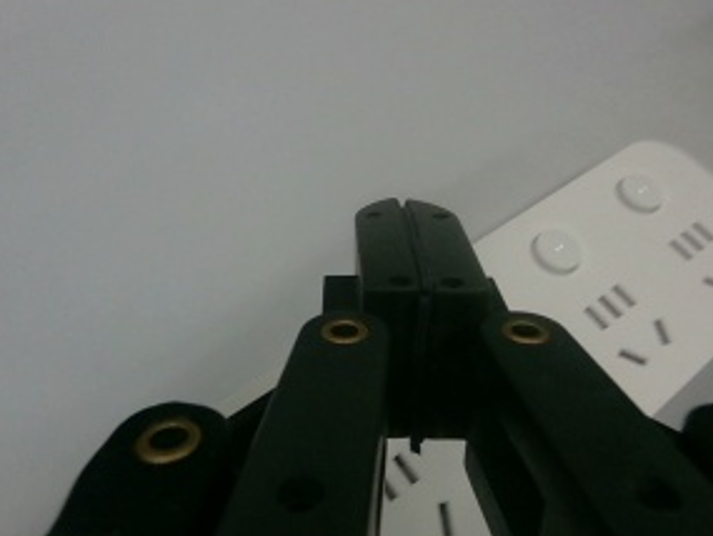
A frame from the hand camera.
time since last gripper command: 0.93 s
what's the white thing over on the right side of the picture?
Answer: it's a white power strip with round buttons and outlet slots.
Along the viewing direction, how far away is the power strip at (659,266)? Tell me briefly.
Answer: In camera coordinates, the power strip at (659,266) has a depth of 6.6 inches.
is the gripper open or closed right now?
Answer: the gripper is closed, with its two fingertips pressed together.
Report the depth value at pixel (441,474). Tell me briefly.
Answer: In camera coordinates, pixel (441,474) has a depth of 5.2 inches.
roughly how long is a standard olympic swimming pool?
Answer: an olympic swimming pool is 50 meters long.
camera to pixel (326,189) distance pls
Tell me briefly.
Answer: The camera is separated from pixel (326,189) by 8.3 inches.
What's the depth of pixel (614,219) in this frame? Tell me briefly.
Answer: The range from the camera to pixel (614,219) is 6.9 inches.
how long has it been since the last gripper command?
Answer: it's been 0.93 s since the last gripper command.
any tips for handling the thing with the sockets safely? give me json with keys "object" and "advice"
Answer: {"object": "power strip", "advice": "hold it by the outer casing, keep it dry and don't poke anything metal into the slots"}
